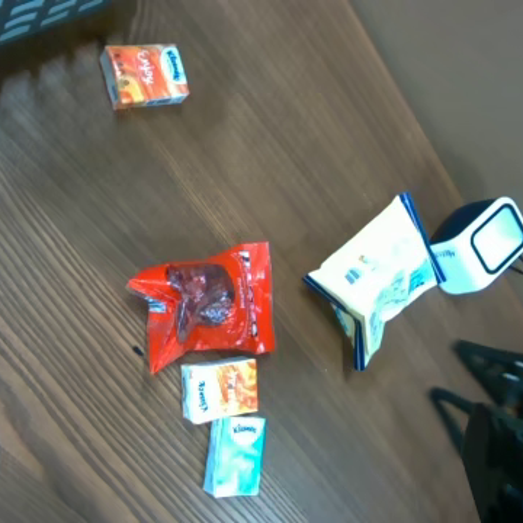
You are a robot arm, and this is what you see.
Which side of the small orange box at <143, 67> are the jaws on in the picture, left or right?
right
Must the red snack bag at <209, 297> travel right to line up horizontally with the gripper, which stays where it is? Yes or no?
Yes
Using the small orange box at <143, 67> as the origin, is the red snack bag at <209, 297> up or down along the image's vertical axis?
down
